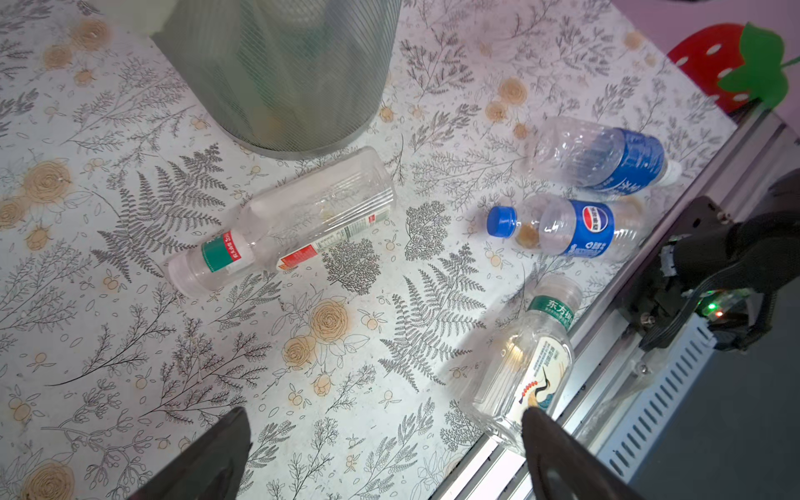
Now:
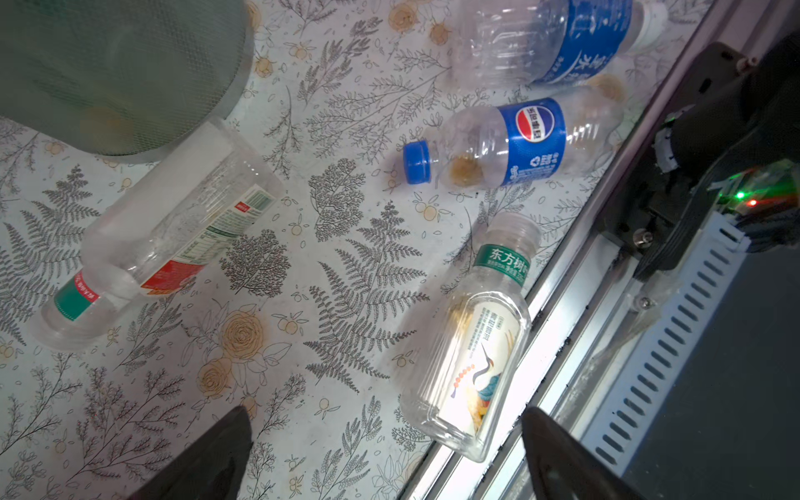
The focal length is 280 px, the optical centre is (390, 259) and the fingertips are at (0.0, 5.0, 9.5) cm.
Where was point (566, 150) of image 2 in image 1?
[611, 243]
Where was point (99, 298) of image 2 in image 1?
[240, 259]
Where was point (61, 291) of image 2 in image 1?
[209, 244]
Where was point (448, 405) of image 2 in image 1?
[514, 408]
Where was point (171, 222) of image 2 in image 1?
[321, 215]
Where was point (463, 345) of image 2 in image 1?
[529, 365]
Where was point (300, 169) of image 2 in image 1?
[401, 199]
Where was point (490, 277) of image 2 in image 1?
[549, 320]
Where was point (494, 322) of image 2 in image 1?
[552, 354]
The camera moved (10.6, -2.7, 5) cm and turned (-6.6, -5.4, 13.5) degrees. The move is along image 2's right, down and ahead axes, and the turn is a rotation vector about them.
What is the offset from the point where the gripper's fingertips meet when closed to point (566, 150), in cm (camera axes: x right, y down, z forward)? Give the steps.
Same point in image 1: (611, 243)
Lens distortion: small
With the camera's turn undone = (611, 243) rotated by (6.6, 5.4, -13.5) degrees = (648, 147)
Disparity in x = 648 - 566 = 82 px
Pixels from centre = 648 - 390 = 258 px
Depth = (focal length · move right - pixels from centre · move ahead) / disparity = (280 · 10.6 - 258 · 5) / 82 = (2968 - 1290) / 82 = 1678 / 82 = 20.5 cm
Right of the camera ≈ 12.9 cm
Down from the camera ≈ -7.5 cm
From the fingertips = (right, down, depth) - fingertips = (12.9, -7.5, 20.5) - (0.0, 5.0, 9.5) = (12.9, -12.5, 11.0) cm
Between the fingers? no
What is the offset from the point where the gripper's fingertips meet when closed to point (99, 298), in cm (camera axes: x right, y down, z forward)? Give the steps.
Same point in image 1: (240, 259)
Lens distortion: small
With the camera's turn undone = (240, 259) rotated by (6.6, 5.4, -13.5) degrees = (272, 258)
Disparity in x = 272 - 99 = 173 px
Pixels from centre = 272 - 390 = -118 px
Depth = (focal length · move right - pixels from centre · move ahead) / disparity = (280 · 10.6 - (-118) · 5) / 173 = (2968 - (-590)) / 173 = 3558 / 173 = 20.6 cm
Right of the camera ≈ -21.4 cm
Down from the camera ≈ 2.6 cm
From the fingertips = (right, down, depth) - fingertips = (-21.4, 2.6, 20.6) - (0.0, 5.0, 9.5) = (-21.4, -2.4, 11.1) cm
Between the fingers? no
